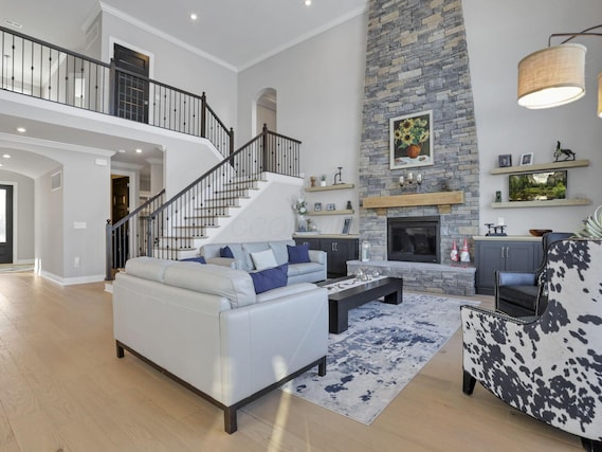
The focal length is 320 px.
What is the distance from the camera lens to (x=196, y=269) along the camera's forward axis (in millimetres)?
2037

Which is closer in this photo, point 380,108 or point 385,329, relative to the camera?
point 385,329

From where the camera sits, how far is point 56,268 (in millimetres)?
6572

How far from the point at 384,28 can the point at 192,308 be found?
6940mm

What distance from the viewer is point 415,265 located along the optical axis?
5.76m

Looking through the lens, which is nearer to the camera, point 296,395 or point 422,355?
point 296,395

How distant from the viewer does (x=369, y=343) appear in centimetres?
302

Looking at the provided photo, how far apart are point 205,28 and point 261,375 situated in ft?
27.3

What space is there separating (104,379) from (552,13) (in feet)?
24.7

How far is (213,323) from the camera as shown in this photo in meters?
1.74

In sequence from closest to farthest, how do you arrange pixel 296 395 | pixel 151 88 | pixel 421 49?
pixel 296 395
pixel 421 49
pixel 151 88

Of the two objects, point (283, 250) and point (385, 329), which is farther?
point (283, 250)

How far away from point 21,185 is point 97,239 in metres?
5.37

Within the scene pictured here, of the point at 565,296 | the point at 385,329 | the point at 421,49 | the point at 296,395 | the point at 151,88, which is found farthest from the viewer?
the point at 151,88

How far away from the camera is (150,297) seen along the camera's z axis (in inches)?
88.9

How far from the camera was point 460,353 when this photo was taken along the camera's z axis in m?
2.80

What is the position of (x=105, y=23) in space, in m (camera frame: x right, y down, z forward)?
(-4.12, -4.25, 6.68)

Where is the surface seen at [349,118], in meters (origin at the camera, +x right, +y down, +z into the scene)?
(1.11, -2.46, 7.31)

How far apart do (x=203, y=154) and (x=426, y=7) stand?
5.38 m

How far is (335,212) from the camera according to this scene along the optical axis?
7248 mm

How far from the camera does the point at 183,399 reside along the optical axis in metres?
2.04

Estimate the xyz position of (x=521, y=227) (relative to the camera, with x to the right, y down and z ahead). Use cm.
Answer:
(361, 2, 529)

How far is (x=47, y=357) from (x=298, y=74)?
7.80 m
